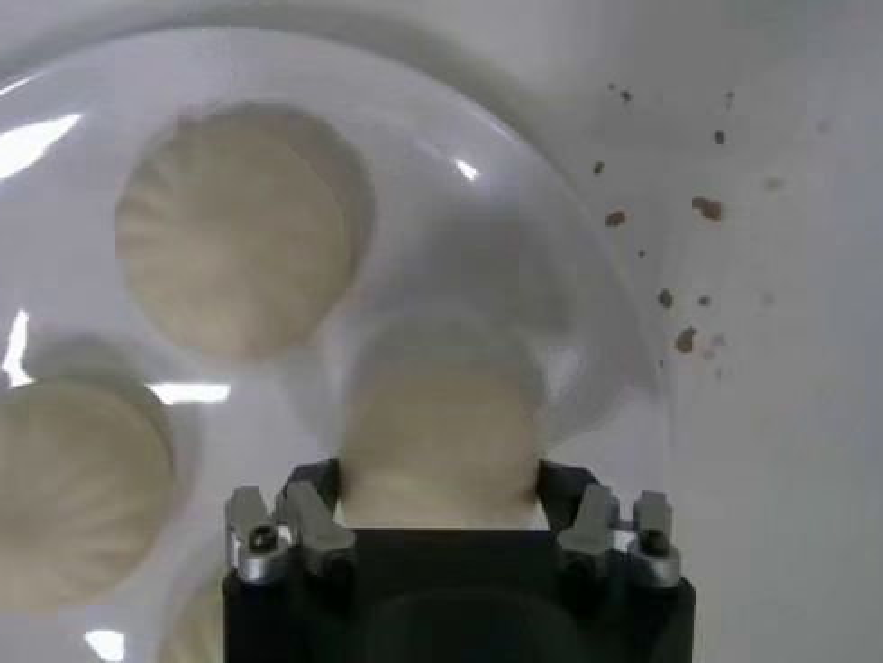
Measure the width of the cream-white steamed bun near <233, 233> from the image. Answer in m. Approx. 0.082 m
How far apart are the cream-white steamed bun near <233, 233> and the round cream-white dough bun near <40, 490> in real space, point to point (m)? Approx. 0.102 m
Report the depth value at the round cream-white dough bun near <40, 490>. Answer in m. Approx. 0.185 m
